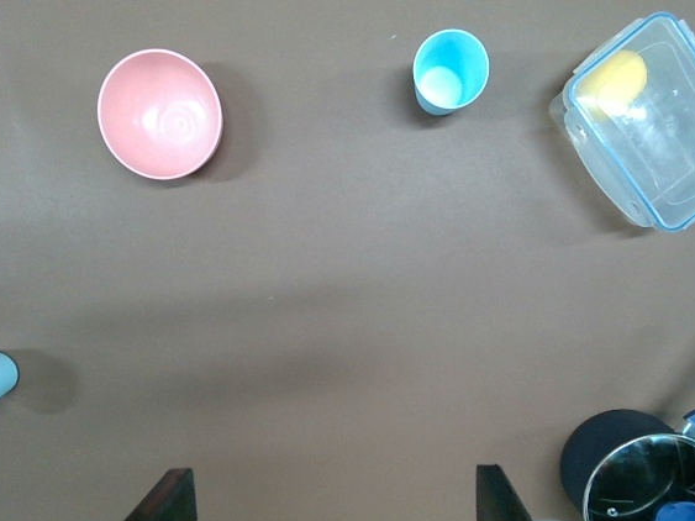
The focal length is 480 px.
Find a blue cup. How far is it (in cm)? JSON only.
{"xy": [449, 62], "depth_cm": 54.1}
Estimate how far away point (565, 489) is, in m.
0.636
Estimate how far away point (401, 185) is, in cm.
57.9
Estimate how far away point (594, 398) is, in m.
0.622
